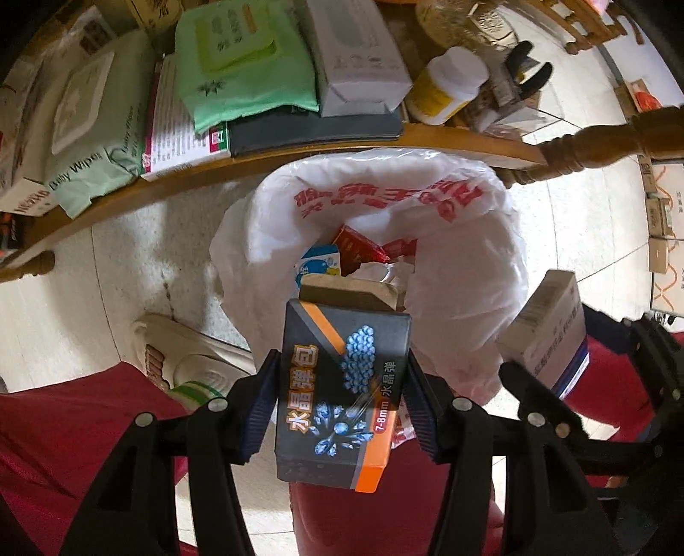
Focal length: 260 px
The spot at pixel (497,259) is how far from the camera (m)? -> About 0.204 m.
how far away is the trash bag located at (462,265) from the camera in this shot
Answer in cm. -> About 25.3 cm.
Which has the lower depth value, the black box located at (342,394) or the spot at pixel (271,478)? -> The black box located at (342,394).
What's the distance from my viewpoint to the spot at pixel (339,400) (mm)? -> About 98 mm.
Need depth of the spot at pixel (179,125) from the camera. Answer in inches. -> About 6.4 in.
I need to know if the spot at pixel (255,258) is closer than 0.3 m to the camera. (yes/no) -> Yes.
